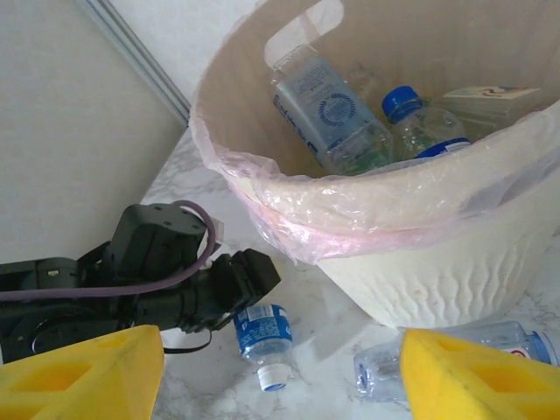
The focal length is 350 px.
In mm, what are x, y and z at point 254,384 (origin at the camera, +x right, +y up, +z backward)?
(-32, -212, -424)

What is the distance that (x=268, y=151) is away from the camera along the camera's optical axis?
13.07 inches

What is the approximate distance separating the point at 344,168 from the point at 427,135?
0.227 feet

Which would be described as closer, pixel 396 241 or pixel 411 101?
pixel 396 241

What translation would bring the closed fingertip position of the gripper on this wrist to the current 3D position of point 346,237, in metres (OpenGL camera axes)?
(0.034, 0.023, -0.089)

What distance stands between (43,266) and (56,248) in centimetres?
47.9

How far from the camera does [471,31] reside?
0.30m

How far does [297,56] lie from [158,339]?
305mm

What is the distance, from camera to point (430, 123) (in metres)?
0.27

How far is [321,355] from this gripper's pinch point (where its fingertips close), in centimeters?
34.6

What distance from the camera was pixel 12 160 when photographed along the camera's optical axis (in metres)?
0.62

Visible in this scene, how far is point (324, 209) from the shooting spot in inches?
6.26

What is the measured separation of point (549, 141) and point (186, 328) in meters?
0.33

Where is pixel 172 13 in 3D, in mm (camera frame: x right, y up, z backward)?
(-213, 396, -678)

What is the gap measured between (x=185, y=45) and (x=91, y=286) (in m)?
0.62

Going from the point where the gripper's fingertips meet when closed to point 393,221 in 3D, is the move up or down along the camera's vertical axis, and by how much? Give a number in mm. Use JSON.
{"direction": "up", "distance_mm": 32}

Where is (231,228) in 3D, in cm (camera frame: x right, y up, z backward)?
(-8.3, -2.7, -59.4)

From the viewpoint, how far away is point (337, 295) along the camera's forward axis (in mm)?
443

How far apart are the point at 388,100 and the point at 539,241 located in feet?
0.52

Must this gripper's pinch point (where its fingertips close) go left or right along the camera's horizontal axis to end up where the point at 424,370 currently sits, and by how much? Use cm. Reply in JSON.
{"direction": "right", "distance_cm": 3.3}

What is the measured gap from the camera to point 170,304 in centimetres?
32.1

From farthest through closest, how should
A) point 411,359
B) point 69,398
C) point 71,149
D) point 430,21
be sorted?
point 71,149 → point 430,21 → point 411,359 → point 69,398

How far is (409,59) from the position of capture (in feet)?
1.14

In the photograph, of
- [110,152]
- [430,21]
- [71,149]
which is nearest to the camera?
[430,21]

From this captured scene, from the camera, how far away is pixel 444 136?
26.0cm

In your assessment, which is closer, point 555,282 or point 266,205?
point 266,205
